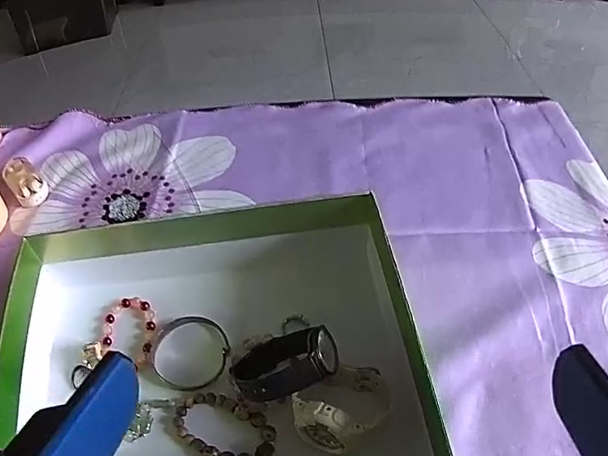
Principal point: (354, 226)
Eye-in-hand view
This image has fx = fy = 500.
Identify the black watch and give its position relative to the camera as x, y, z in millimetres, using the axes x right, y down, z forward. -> (-36, 102, 296)
